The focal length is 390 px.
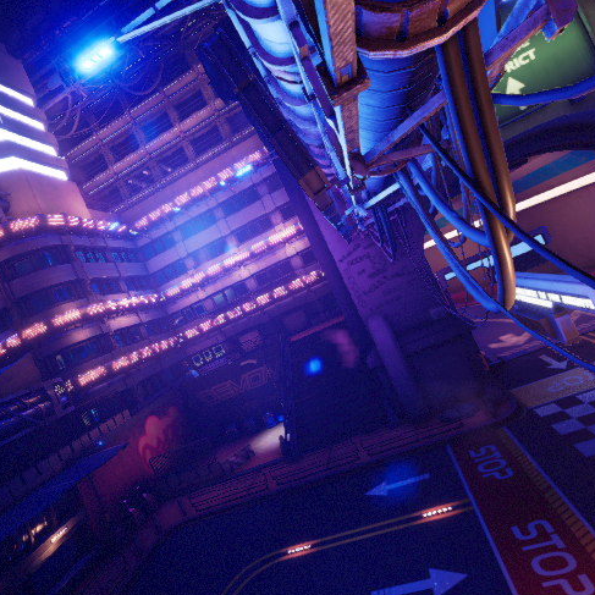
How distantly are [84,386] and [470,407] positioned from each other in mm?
25764

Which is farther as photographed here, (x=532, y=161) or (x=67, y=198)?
(x=67, y=198)

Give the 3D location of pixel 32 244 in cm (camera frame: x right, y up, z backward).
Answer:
(-1991, 392, -2773)

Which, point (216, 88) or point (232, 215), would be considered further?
point (232, 215)

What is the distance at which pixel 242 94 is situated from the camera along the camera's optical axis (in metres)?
6.05

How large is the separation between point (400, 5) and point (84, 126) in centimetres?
5648

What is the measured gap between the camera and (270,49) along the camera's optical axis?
24.7 ft

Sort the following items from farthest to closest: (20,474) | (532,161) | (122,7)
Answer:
(122,7) > (532,161) > (20,474)

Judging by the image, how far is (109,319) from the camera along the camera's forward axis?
31.2 meters

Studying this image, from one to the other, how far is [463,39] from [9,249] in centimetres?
3273

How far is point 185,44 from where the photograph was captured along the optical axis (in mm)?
44302

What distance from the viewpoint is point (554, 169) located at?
102 ft

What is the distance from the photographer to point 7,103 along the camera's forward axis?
31.1 m

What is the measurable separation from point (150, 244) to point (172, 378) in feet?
45.9

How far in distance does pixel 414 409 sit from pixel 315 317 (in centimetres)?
1652

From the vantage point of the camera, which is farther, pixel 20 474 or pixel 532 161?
pixel 532 161

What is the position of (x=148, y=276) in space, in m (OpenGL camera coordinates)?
(-15.69, 2.15, -39.68)

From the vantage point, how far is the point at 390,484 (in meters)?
17.7

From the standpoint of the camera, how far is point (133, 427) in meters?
28.0

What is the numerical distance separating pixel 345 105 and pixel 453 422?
62.4 feet

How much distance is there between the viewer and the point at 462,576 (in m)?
11.7

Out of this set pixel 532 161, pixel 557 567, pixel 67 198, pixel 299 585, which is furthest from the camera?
pixel 67 198

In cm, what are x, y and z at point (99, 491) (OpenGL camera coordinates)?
(-1219, -1192, -2297)
